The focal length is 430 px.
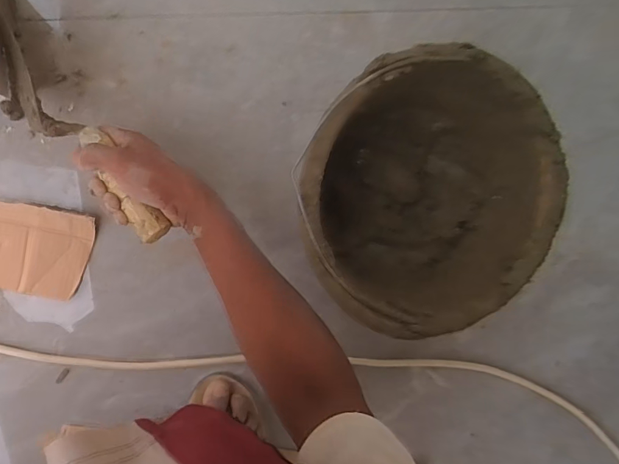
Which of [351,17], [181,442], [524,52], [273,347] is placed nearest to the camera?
[181,442]

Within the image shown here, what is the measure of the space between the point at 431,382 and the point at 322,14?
1.641ft

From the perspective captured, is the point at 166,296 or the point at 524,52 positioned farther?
the point at 524,52

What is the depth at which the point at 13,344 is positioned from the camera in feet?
1.52

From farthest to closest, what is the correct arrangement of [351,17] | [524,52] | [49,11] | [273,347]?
[524,52]
[351,17]
[49,11]
[273,347]

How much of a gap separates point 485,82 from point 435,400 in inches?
16.78

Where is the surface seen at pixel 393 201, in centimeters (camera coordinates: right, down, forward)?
(9.1, -3.3, 52.1)

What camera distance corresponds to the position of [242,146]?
0.52 m

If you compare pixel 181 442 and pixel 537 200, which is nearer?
pixel 181 442

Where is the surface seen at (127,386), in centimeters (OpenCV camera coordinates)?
(-23.4, 19.8, 51.0)

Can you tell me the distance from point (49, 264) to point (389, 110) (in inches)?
16.81

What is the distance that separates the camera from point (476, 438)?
25.90 inches

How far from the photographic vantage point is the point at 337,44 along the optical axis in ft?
1.77

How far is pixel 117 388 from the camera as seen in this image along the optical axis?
505mm

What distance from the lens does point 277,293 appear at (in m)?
0.38

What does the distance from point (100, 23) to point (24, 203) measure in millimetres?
222

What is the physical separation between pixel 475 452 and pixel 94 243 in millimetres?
606

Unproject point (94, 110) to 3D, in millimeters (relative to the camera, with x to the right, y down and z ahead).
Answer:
(-250, -140, 468)

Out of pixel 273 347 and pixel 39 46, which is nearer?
pixel 273 347

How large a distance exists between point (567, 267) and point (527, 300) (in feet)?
0.34

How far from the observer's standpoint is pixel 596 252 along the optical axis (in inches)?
26.58

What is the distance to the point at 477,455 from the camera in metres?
0.66

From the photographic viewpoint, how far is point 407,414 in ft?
2.10
